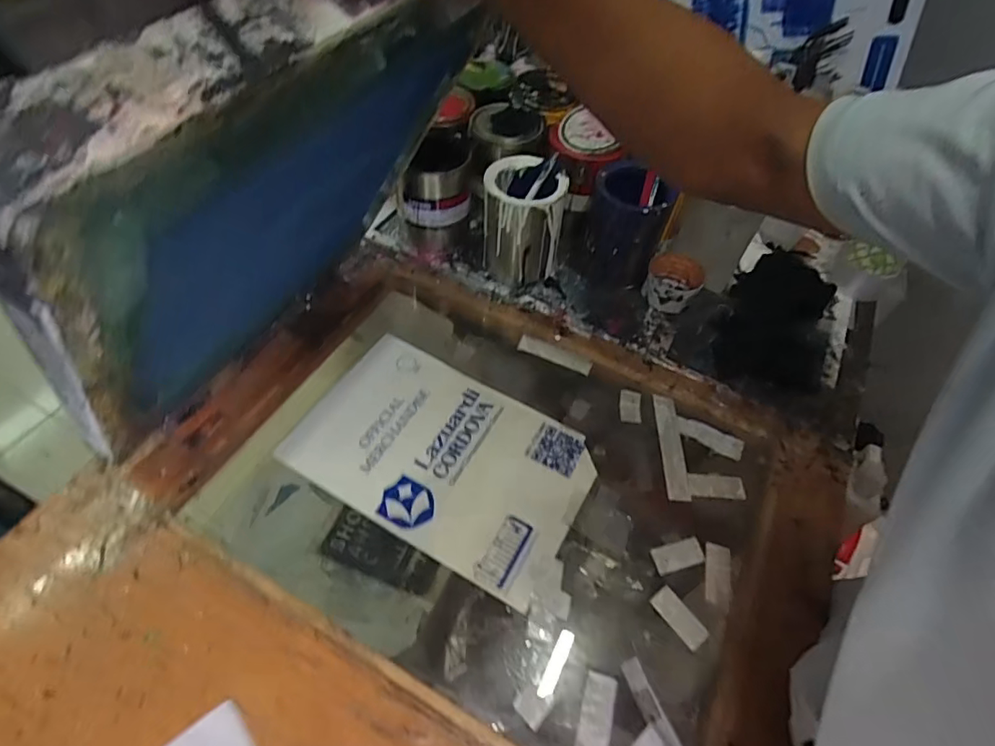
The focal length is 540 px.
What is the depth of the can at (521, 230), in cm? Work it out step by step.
Edges: (522, 154), (522, 287)
True size ≈ 18.3 cm
Size in pixels = 287 − 154 = 133 px
Distance = focal length × true size ÷ size in pixels = 540 × 18.3 ÷ 133 = 74.3 cm
